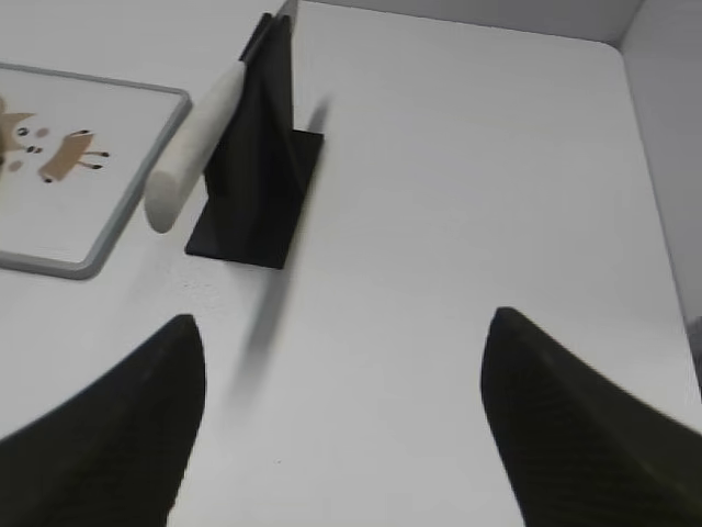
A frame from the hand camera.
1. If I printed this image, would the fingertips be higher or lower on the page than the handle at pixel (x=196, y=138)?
lower
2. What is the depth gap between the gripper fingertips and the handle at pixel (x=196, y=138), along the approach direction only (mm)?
188 millimeters
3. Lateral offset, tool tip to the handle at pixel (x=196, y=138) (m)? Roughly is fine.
left: 0.08 meters
